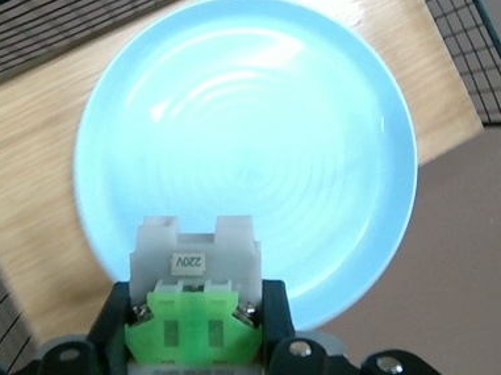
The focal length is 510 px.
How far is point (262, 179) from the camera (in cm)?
29.3
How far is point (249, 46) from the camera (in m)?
0.29
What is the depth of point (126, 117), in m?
0.28
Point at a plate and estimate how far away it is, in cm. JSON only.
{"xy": [246, 105], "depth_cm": 29.1}
